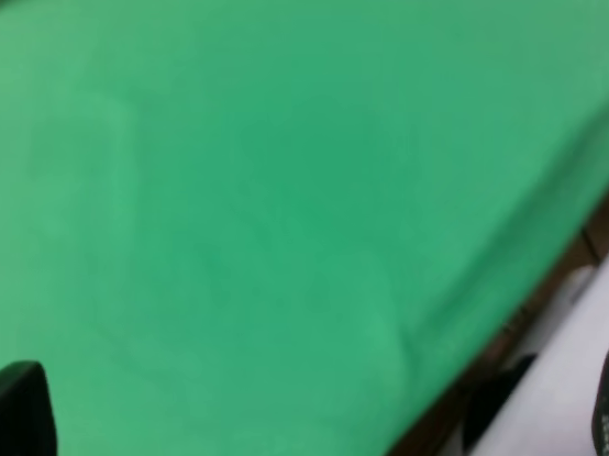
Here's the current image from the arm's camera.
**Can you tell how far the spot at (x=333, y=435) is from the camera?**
324 millimetres

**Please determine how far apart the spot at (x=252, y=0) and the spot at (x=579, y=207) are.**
243 millimetres

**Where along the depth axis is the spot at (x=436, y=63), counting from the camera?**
427 millimetres

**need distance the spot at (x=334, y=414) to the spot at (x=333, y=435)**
10 millimetres

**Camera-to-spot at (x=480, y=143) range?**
403 millimetres

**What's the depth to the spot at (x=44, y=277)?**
353 millimetres

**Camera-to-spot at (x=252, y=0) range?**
443 millimetres

